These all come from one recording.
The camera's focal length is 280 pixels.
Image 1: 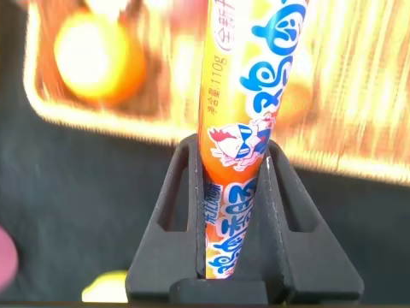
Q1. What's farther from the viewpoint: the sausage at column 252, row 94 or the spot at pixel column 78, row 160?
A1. the spot at pixel column 78, row 160

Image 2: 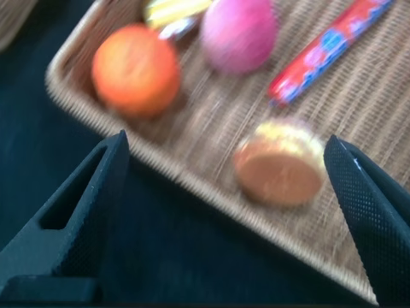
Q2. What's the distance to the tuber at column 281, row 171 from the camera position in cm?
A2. 22.2 centimeters

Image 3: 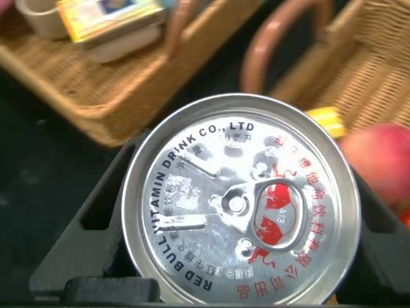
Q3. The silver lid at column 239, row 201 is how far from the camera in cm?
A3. 8.2 centimeters

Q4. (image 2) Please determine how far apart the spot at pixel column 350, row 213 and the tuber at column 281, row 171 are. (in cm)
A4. 11.7 centimeters

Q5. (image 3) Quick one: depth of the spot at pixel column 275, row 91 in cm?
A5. 24.0 centimeters

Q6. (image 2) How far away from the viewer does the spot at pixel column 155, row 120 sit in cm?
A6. 28.1 centimeters

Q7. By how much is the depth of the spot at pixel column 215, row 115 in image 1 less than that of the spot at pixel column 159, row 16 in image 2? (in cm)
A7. 16.6 centimeters

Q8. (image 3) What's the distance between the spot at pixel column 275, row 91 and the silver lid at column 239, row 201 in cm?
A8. 17.9 centimeters

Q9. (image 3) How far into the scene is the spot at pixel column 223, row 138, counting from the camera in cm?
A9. 8.8 centimeters

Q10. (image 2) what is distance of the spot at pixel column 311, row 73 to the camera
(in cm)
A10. 26.7 centimeters

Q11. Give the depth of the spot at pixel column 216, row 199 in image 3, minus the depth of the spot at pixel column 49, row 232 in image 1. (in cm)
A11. -23.8 centimeters

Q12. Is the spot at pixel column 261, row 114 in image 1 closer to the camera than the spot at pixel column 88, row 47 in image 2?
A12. yes

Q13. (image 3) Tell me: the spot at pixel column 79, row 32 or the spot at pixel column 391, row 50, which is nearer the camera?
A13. the spot at pixel column 79, row 32

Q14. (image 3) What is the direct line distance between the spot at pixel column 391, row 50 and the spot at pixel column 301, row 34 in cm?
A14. 10.1 centimeters

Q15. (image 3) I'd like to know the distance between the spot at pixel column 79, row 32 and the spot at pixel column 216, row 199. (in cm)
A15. 25.5 centimeters

